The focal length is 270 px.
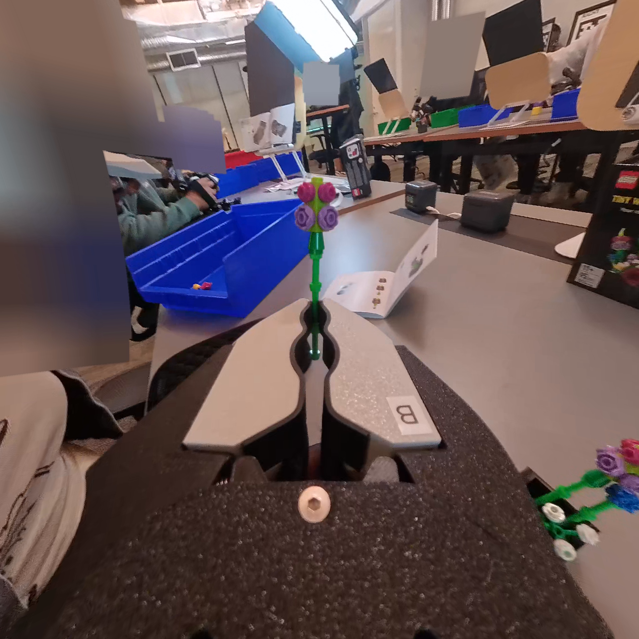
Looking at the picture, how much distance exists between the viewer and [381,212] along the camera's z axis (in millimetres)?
702

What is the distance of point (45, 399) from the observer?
0.223m

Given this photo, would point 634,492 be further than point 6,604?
No

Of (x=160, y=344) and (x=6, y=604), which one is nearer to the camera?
(x=6, y=604)

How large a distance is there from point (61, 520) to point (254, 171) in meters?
1.587

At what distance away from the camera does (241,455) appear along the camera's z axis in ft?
0.205

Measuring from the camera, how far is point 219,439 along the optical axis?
0.065m

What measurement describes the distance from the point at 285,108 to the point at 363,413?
1276 millimetres

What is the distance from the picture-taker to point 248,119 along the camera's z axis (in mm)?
1200

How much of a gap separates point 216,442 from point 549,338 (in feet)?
1.093

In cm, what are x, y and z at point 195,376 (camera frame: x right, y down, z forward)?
(-3.8, 1.7, 8.2)

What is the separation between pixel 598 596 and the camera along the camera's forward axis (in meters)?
0.136

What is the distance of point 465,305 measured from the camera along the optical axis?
0.340m

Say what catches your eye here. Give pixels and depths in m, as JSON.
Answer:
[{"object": "grey bench", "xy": [484, 345], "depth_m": 0.281}, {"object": "green-stemmed pink-and-purple lego flower", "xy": [315, 221], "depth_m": 0.110}]

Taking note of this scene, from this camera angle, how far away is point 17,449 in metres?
0.190

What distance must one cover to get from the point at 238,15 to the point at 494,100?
5.491 meters

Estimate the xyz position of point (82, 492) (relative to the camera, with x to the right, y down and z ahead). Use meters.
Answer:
(-0.196, 0.144, 0.222)
